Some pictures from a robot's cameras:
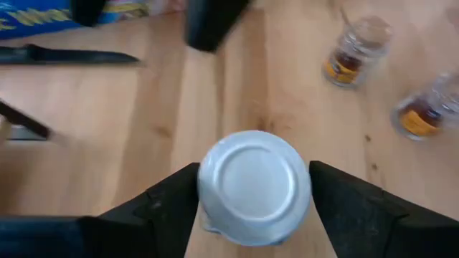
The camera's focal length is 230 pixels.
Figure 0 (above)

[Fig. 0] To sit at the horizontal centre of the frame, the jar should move left.
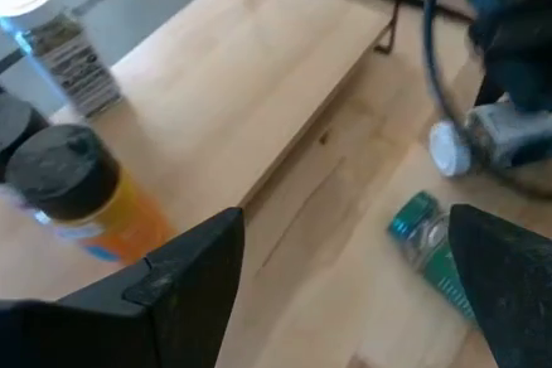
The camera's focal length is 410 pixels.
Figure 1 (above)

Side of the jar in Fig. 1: left.
